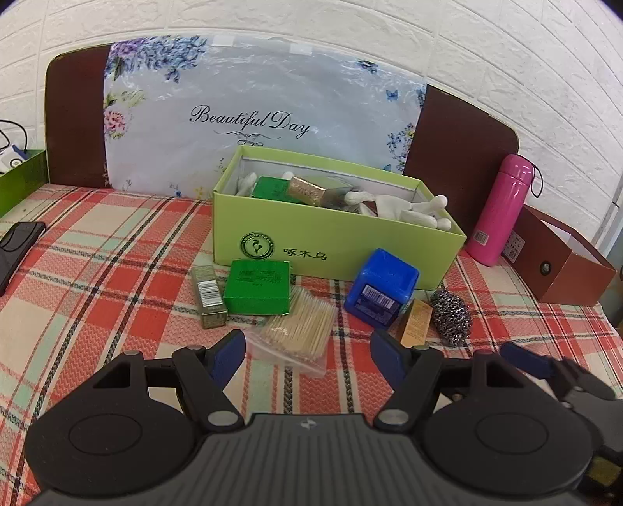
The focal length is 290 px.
> Depth reading at the point at 331,160?
a: 610 millimetres
b: 393 millimetres
b
> Compared with the point at 155,355, is the point at 307,171 closer to the camera?
a: No
b: Yes
a
> Does the camera see the point at 480,139 at a greater distance than the point at 257,16?
a: No
b: Yes
b
> What's the camera depth reading for the point at 231,133?
a: 83 millimetres
b: 227 millimetres
c: 377 millimetres
d: 137 millimetres
c
